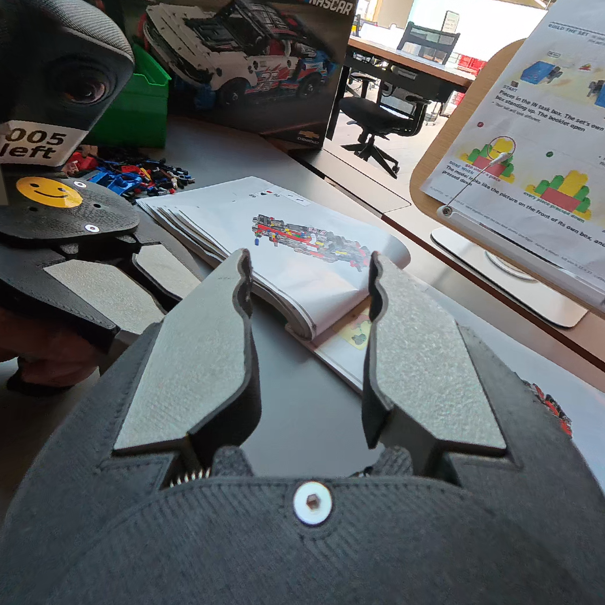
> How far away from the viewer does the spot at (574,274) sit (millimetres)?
328 millimetres
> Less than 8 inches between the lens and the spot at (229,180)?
no
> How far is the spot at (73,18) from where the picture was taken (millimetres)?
112 millimetres
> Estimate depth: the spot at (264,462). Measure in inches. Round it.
8 inches
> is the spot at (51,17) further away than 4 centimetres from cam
yes
